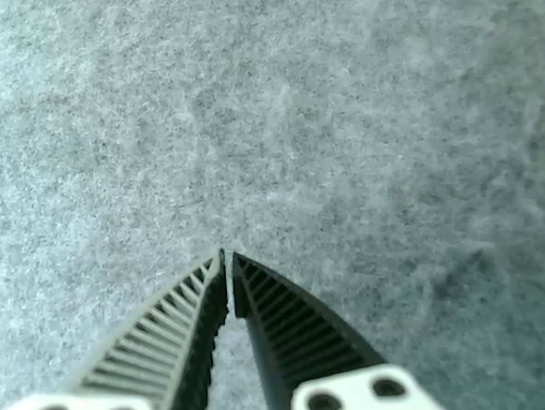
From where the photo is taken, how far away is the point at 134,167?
6.34 inches

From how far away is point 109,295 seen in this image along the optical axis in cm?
15.9

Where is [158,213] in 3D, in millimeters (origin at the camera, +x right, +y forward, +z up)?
(-44, 158, -3)

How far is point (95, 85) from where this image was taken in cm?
16.8

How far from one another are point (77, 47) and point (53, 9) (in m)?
0.022

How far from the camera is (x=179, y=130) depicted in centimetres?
15.9

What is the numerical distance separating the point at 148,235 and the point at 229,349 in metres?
0.051

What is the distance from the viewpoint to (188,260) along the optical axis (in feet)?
0.505

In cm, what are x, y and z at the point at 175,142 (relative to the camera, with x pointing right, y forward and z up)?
(-3.7, 15.9, 2.4)

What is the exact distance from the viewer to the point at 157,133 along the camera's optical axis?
0.161 meters

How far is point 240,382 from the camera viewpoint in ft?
0.484

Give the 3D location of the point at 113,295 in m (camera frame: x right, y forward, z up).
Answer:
(-0.061, 0.159, -0.034)

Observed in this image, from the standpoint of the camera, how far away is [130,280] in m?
0.158

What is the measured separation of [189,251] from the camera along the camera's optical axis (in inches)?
6.08
